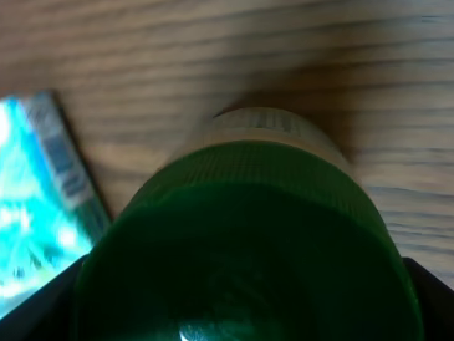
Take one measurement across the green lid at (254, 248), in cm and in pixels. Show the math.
True size ≈ 5.0 cm
Edge pixels: (96, 248), (394, 248)
Size in pixels = 394 - 96 = 298 px
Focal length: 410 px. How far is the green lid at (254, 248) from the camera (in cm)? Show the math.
Distance from the camera = focal length * true size / size in pixels = 410 * 5.0 / 298 = 6.9 cm
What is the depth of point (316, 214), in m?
0.07
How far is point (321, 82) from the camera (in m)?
0.15
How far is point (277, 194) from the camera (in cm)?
6.6
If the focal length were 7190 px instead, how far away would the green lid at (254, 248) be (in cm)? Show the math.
Distance from the camera = focal length * true size / size in pixels = 7190 * 5.0 / 298 = 120.6 cm
